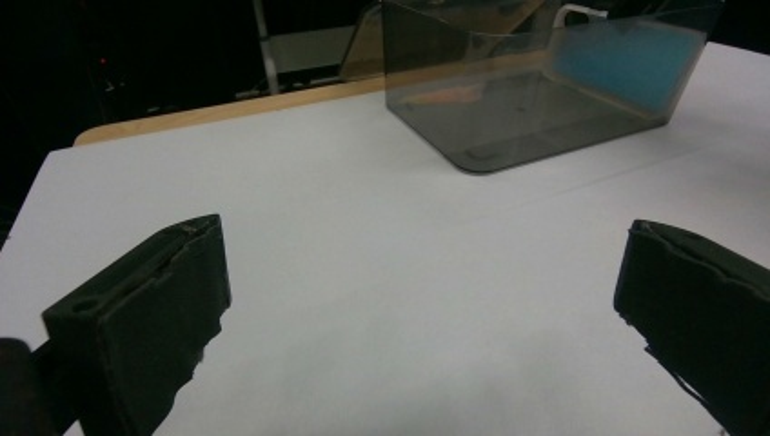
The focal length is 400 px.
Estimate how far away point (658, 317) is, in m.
0.080
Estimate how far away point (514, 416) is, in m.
0.157
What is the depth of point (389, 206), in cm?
27.0
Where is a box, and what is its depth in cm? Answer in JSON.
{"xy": [525, 79], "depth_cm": 26.0}
